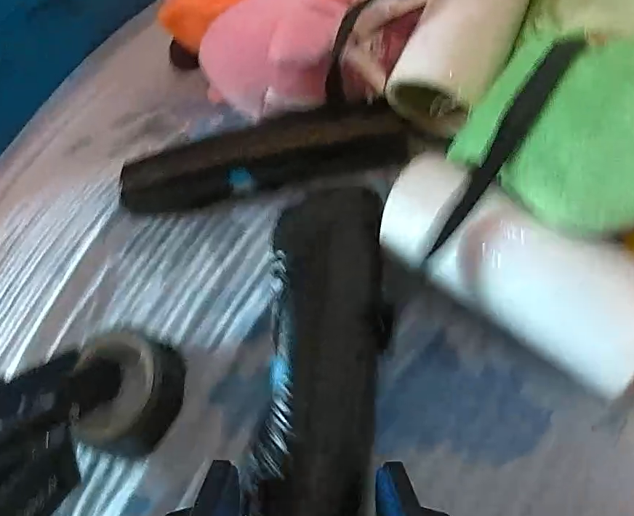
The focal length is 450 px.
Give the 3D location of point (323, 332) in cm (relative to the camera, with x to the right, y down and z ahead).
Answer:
(0.2, 1.9, 11.2)

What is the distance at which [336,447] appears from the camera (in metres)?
0.096

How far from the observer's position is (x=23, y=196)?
28.5cm

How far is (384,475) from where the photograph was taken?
0.097 metres

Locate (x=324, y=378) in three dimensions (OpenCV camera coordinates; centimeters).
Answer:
(0.2, 2.9, 10.5)

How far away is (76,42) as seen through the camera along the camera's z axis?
41.7 centimetres

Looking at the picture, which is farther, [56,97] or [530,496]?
[56,97]

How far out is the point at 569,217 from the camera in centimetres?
11.0

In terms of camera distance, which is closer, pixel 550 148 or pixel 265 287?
pixel 550 148

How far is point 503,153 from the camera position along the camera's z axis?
12.1 cm

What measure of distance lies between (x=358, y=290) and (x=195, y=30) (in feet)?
0.666

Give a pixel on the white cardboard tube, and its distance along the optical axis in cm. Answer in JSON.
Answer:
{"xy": [528, 290], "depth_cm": 11.3}

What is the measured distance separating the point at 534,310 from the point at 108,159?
0.266 metres

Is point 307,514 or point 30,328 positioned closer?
point 307,514

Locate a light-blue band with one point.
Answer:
(280, 371)

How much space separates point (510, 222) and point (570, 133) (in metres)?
0.032

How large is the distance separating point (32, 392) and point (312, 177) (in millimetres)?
145

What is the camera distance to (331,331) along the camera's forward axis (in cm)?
11.2

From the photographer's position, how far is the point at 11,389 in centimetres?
12.8
